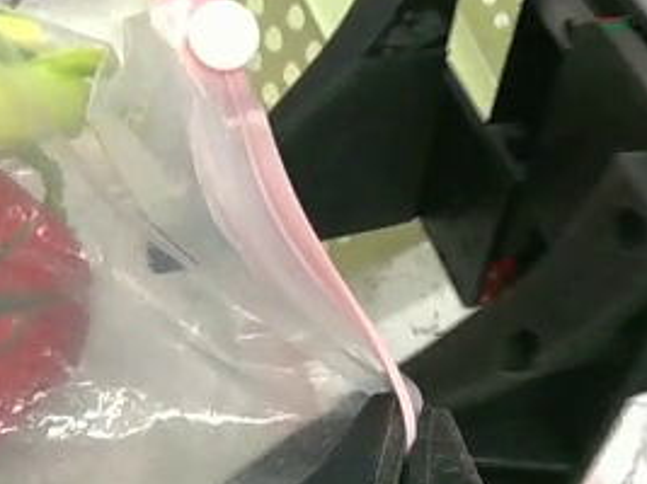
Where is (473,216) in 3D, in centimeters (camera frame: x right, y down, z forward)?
(3.9, -0.6, 24.4)

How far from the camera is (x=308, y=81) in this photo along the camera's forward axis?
0.241 meters

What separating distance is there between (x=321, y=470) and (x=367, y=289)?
31.0 cm

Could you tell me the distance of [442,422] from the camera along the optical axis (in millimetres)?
129

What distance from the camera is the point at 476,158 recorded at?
0.240m

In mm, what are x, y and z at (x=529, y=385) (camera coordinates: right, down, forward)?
(43, 30, 193)

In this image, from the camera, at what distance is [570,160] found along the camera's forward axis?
7.75 inches

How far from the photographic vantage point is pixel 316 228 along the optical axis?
26.5 centimetres

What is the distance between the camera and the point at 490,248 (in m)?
0.238

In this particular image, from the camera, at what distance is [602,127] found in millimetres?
184

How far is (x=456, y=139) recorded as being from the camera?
0.247 metres

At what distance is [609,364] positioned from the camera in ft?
0.589

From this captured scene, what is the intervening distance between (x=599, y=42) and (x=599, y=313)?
55mm

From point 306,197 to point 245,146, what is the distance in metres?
0.097

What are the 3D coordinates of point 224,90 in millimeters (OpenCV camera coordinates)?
(-15, -24, 158)
